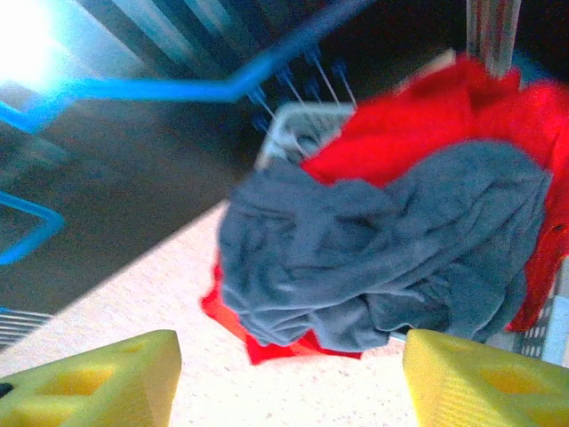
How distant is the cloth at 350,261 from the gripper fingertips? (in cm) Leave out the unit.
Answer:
15.9
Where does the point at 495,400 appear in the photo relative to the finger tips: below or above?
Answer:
below
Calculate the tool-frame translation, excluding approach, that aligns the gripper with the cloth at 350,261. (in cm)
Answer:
right 4.4 / down 6.5
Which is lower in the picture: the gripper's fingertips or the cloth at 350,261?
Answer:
the gripper's fingertips
